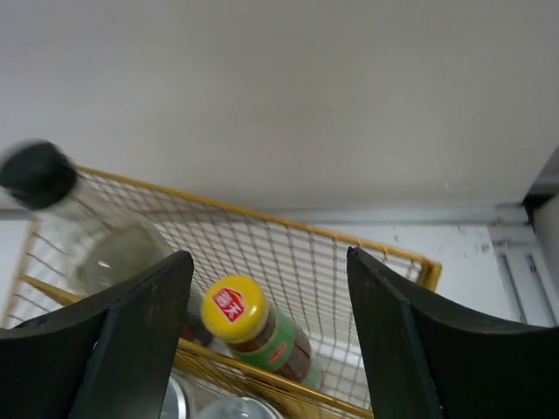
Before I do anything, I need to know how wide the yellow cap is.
I'd estimate 3.4 cm.
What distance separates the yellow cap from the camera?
17.9 cm.
